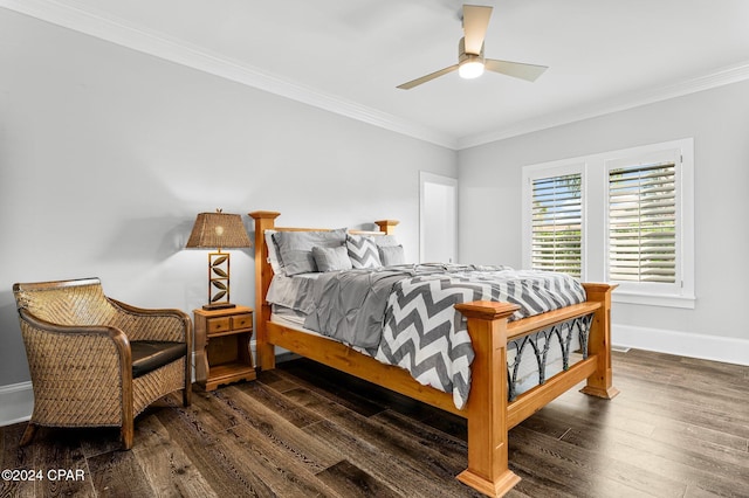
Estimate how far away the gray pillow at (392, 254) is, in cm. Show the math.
Edges: (379, 255), (404, 255)
Actual span ≈ 26.9 cm
Span in pixels = 404 - 379 = 25 px
Focal length ≈ 390 px
Depth = focal length · actual span / span in pixels = 390 · 26.9 / 25 = 419.6 cm
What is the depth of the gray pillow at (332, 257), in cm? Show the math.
Edges: (314, 259), (349, 257)
Actual span ≈ 31.8 cm
Span in pixels = √((349 - 314)² + (259 - 257)²) = 35 px
Depth = focal length · actual span / span in pixels = 390 · 31.8 / 35 = 354.3 cm
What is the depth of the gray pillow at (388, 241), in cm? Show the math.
Edges: (374, 240), (398, 240)
Actual span ≈ 27.1 cm
Span in pixels = 398 - 374 = 24 px
Depth = focal length · actual span / span in pixels = 390 · 27.1 / 24 = 440.4 cm
